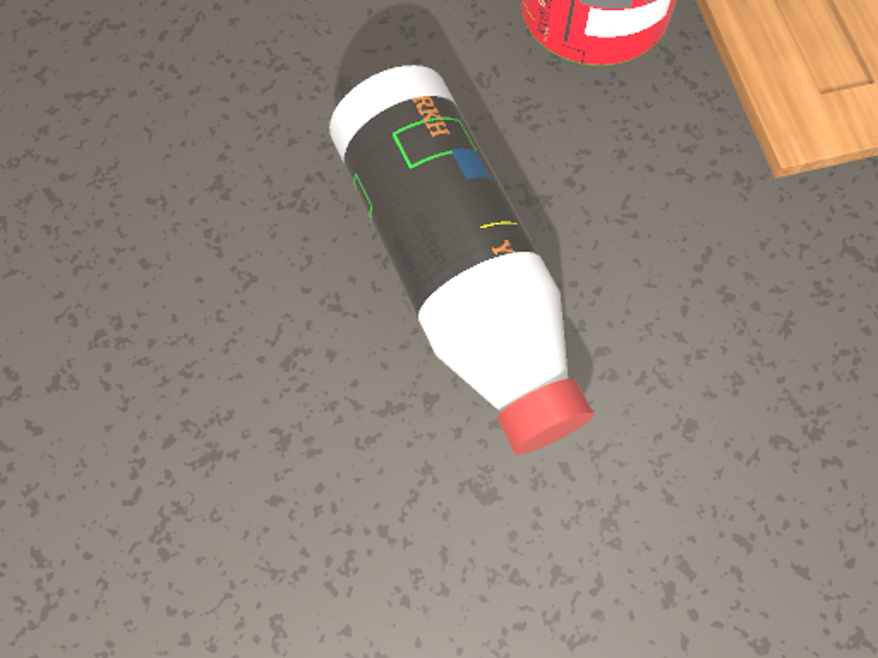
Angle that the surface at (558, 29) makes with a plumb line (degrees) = 0
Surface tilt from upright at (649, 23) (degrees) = 1
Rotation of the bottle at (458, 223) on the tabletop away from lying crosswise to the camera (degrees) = 66
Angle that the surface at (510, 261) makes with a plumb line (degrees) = 69
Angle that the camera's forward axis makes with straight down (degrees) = 21
